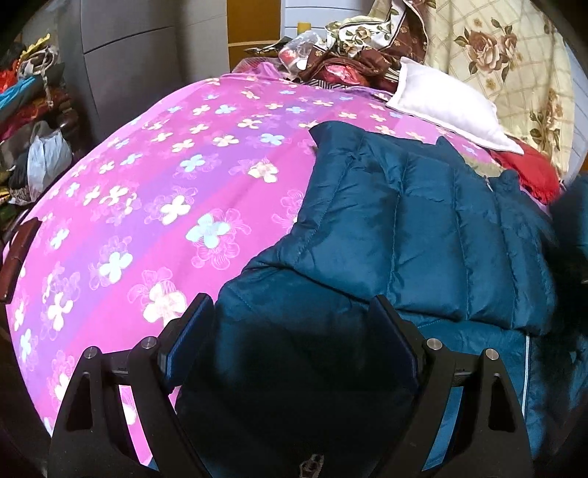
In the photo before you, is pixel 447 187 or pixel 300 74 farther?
pixel 300 74

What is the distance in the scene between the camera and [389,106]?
469 mm

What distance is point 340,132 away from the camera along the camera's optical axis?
225 millimetres

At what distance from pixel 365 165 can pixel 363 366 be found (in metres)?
0.168

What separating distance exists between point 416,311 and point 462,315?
0.125 ft

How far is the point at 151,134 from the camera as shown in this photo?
1.157 feet

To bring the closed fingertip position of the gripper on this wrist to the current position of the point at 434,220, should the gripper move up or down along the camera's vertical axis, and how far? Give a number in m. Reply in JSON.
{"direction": "up", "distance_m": 0.052}

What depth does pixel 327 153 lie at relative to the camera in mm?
203

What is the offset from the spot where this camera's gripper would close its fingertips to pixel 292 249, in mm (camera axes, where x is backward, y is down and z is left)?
(-18, -29, -1)

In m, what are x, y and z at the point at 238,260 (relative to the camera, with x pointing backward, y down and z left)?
(-0.181, 0.016, 0.043)

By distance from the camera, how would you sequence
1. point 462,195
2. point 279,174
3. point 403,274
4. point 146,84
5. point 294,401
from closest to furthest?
1. point 294,401
2. point 403,274
3. point 462,195
4. point 279,174
5. point 146,84

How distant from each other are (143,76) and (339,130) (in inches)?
46.74

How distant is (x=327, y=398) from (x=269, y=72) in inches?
32.73

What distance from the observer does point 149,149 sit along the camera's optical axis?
31.3 centimetres

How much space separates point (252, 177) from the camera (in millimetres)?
251

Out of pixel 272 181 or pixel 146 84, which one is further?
pixel 146 84

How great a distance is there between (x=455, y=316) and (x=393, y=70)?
31.92 inches

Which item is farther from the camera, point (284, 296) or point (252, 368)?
point (284, 296)

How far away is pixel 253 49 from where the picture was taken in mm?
685

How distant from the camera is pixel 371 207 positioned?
16.5 cm

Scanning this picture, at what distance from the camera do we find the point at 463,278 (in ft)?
0.424

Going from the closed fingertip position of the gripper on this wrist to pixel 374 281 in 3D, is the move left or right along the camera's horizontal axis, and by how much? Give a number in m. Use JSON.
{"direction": "right", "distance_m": 0.052}

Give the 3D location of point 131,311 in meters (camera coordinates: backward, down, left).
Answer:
(-0.143, 0.057, 0.130)

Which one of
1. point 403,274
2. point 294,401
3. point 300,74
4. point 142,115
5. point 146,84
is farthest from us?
point 146,84

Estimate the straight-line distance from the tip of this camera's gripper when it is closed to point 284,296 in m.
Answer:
0.007

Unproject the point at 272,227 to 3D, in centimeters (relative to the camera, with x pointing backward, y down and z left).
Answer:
(-20.4, -1.2, 1.7)

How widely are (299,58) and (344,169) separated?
0.752m
